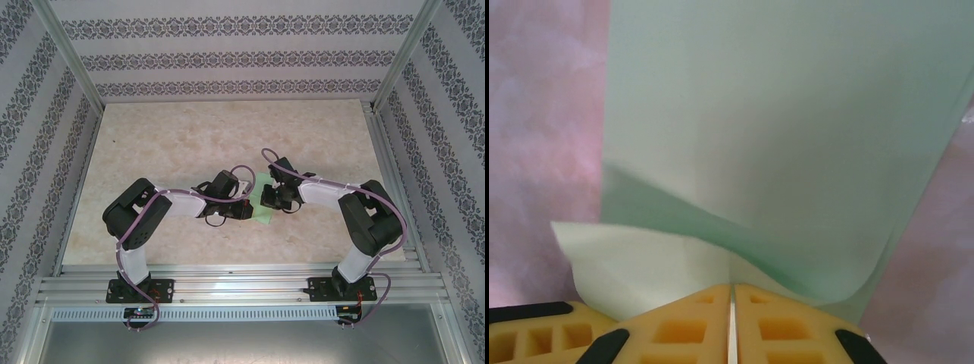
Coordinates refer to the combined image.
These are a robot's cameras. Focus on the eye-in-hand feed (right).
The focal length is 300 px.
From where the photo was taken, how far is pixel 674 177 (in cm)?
9.2

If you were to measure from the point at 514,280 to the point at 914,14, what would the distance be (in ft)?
0.672

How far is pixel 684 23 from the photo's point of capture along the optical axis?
0.083 m

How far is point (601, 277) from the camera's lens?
0.112m

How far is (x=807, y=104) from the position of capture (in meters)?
0.072

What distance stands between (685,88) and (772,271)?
5.8 centimetres

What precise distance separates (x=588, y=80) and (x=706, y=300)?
0.083 meters

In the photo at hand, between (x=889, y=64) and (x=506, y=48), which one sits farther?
(x=506, y=48)

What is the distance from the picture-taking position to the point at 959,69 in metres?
0.061

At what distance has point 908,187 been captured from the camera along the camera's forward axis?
0.068m

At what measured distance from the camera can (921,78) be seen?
0.209ft

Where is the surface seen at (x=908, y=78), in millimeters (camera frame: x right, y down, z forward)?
(39, -23, 65)

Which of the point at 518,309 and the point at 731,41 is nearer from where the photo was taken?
the point at 731,41

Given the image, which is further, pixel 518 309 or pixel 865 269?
pixel 518 309

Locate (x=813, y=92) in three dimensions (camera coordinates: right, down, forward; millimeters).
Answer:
(19, -22, 71)

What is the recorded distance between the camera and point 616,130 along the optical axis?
102 millimetres

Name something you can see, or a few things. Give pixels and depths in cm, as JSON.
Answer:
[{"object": "sheet", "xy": [792, 136], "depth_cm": 7.5}]
